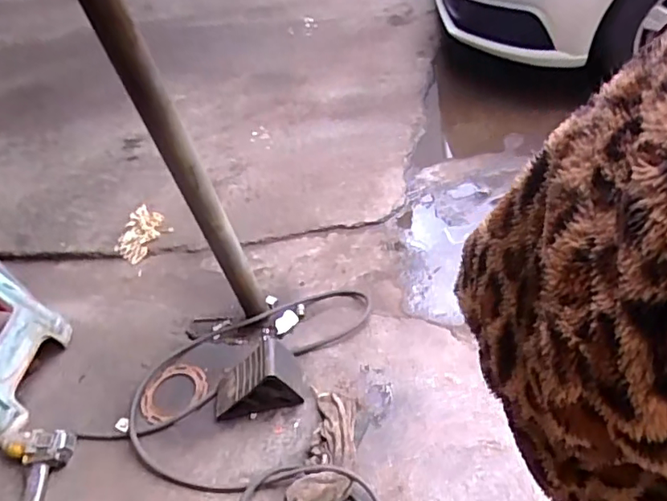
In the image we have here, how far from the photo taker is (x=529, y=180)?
25.7 cm

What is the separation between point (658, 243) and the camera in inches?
6.55

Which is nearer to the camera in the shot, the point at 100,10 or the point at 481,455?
the point at 100,10

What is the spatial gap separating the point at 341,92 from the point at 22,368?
1.655 m

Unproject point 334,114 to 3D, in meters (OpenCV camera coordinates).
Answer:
(0.008, -0.616, 2.471)

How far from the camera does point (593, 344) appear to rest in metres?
0.204

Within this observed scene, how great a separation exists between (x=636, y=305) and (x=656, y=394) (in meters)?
0.031

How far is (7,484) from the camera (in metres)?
1.505

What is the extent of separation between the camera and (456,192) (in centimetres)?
204.9

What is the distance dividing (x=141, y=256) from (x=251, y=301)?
569 mm

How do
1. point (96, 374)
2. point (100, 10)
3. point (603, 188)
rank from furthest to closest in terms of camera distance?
point (96, 374), point (100, 10), point (603, 188)

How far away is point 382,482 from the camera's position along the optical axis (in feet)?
4.396

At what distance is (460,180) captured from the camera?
6.978ft

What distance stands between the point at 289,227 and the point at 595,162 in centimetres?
188.2

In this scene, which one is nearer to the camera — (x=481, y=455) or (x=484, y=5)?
(x=481, y=455)

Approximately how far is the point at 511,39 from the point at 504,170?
1.535ft

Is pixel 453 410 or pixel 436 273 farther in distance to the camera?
pixel 436 273

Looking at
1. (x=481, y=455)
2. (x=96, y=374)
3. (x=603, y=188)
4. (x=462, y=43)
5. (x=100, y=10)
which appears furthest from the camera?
(x=462, y=43)

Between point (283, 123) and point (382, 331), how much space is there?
1.204 m

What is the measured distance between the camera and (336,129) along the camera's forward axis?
2.407 m

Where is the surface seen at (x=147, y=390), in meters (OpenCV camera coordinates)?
(-0.536, 0.406, 1.631)

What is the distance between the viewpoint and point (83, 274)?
216.0cm

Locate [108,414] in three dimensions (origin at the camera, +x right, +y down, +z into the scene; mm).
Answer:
(-640, 468, 1615)
